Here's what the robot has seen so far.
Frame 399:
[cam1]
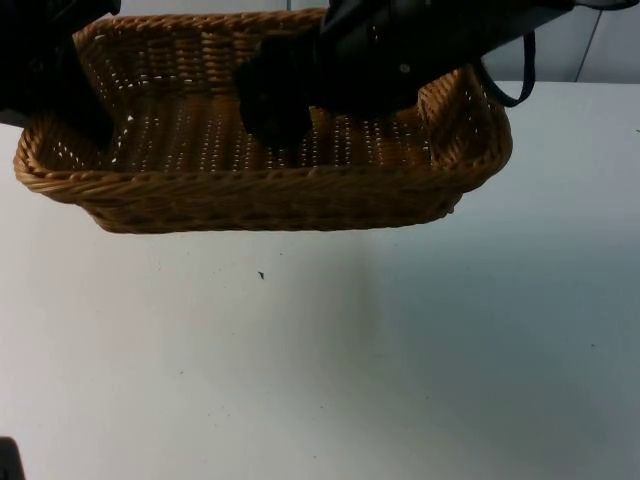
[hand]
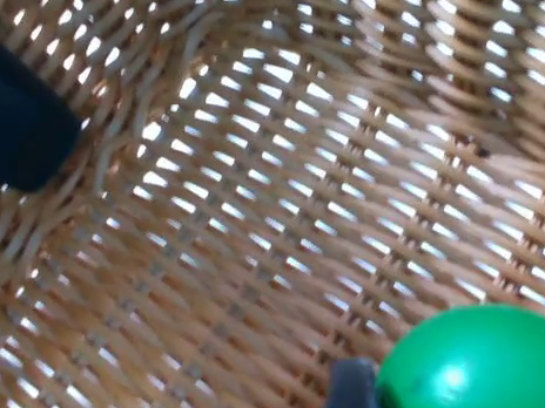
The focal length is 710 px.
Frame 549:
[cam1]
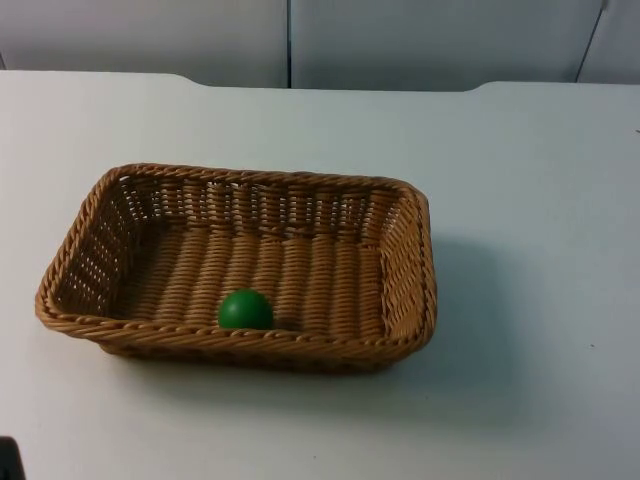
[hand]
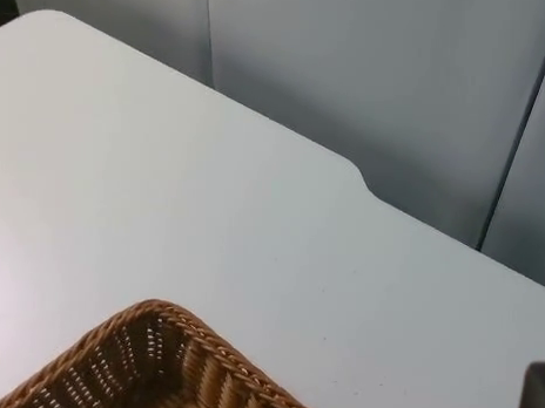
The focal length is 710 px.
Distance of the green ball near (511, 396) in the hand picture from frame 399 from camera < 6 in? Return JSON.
{"answer": true}

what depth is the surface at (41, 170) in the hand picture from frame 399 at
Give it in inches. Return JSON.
{"answer_in": 7.1}

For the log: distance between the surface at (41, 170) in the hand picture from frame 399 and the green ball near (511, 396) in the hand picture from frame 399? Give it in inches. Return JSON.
{"answer_in": 5.1}

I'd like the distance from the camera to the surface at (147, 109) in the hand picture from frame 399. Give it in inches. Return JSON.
{"answer_in": 7.9}

